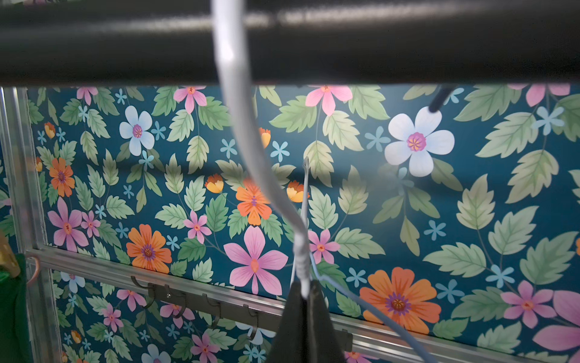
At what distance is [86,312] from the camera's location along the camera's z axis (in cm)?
51.5

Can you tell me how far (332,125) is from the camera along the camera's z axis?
0.306 m

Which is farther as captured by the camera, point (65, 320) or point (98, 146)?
point (65, 320)

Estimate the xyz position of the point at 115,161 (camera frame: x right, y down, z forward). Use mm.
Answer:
(-390, -31, 428)

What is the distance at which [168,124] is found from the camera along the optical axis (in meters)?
0.382

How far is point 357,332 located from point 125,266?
57.5cm

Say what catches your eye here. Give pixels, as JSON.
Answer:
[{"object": "white hanger", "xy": [238, 125]}]

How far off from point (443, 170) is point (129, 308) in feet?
2.288

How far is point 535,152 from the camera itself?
24.8 cm

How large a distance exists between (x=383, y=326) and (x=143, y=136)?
0.539 m

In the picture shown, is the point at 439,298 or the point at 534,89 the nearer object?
the point at 534,89

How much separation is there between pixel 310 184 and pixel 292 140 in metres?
0.073

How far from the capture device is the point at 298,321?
0.209 feet

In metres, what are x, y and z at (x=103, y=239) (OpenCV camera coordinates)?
(-0.454, 0.135, 0.470)

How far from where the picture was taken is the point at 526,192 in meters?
0.255

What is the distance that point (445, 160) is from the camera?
10.76 inches

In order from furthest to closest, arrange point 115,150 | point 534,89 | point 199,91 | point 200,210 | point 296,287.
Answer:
point 115,150, point 200,210, point 199,91, point 534,89, point 296,287

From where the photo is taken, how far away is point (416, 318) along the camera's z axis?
312 millimetres
